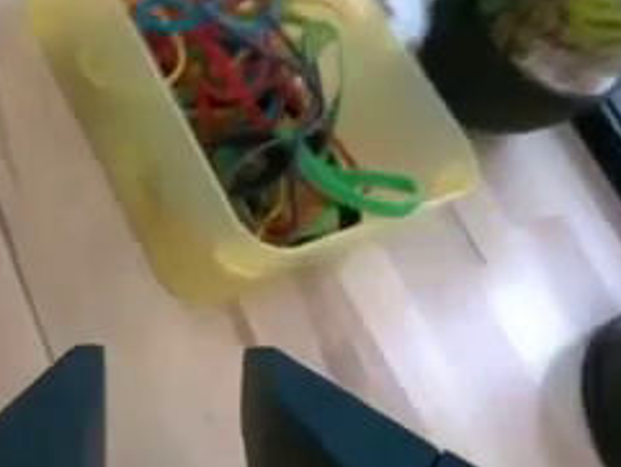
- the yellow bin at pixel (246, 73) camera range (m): 0.357
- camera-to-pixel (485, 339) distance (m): 0.415
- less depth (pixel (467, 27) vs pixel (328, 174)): pixel (328, 174)
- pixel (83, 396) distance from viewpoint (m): 0.084
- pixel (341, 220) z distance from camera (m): 0.363
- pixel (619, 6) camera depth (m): 0.457
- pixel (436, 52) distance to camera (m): 0.460
